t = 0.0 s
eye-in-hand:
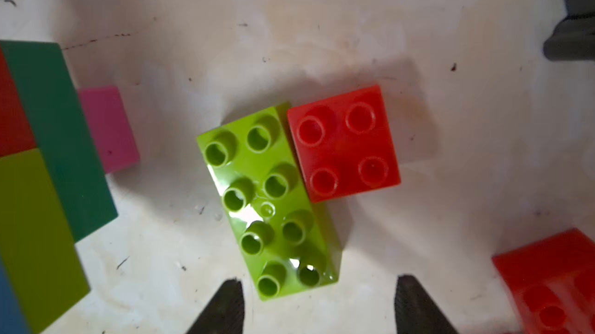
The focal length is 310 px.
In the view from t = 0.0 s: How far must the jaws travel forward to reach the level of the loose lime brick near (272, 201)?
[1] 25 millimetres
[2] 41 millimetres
1
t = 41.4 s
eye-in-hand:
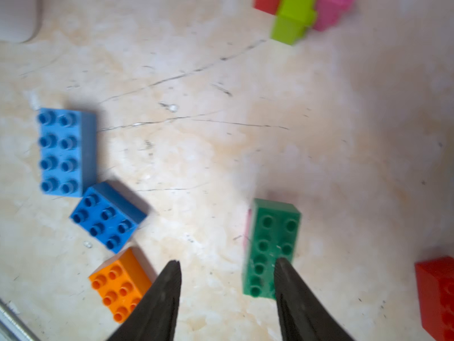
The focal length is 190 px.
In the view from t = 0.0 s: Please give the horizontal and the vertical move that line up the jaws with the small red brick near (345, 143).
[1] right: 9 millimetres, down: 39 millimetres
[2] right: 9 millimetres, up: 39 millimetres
2
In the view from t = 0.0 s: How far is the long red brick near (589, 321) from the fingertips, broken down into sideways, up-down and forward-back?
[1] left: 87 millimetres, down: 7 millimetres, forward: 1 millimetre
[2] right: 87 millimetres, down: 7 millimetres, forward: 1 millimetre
2
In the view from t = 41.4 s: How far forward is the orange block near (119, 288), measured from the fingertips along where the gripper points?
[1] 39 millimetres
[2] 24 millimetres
1
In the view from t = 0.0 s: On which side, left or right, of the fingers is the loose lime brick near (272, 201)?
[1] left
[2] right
1
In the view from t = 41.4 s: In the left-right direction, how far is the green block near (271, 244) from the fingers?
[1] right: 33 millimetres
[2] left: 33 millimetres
1
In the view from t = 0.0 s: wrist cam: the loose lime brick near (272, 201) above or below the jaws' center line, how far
Up: 18 millimetres.
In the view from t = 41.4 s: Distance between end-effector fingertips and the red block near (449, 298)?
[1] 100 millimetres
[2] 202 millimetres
2
